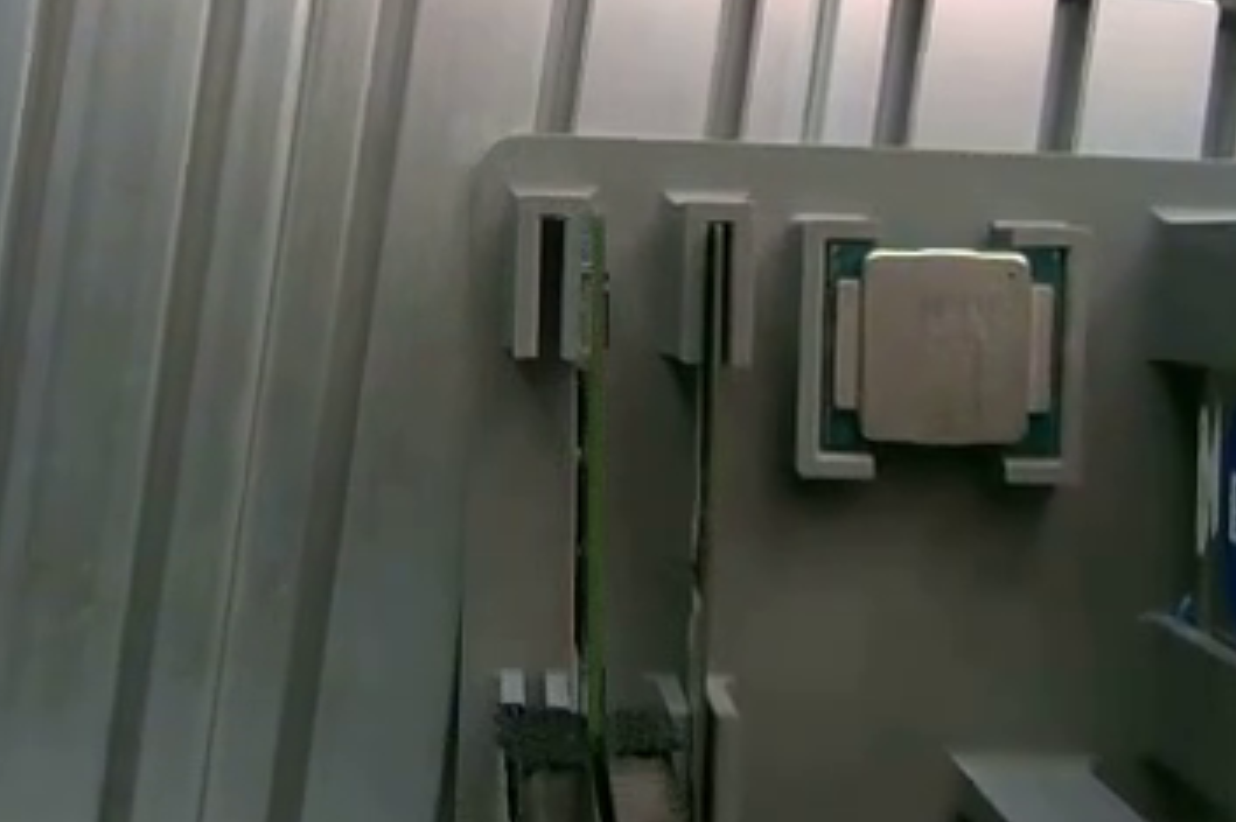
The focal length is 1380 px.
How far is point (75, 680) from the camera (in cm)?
32.0
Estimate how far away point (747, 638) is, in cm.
31.9
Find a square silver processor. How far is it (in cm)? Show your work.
Location: (950, 341)
Edge pixels: (947, 250), (947, 442)
Span in pixels = 442 - 250 = 192 px
True span ≈ 4.3 cm
Distance = focal length × true span / span in pixels = 1380 × 4.3 / 192 = 30.9 cm
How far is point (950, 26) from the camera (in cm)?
32.8
